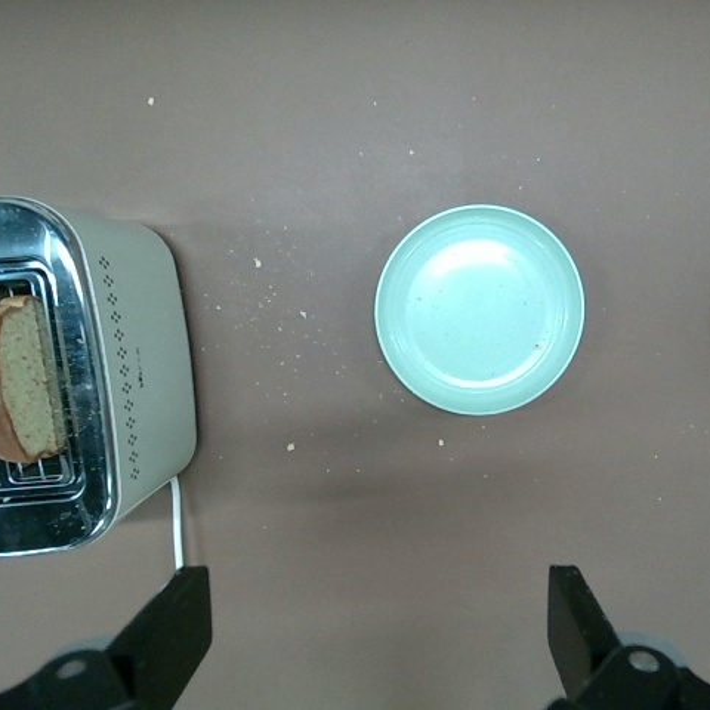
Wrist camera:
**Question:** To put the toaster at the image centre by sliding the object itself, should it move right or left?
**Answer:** right

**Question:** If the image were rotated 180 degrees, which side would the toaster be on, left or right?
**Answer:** right

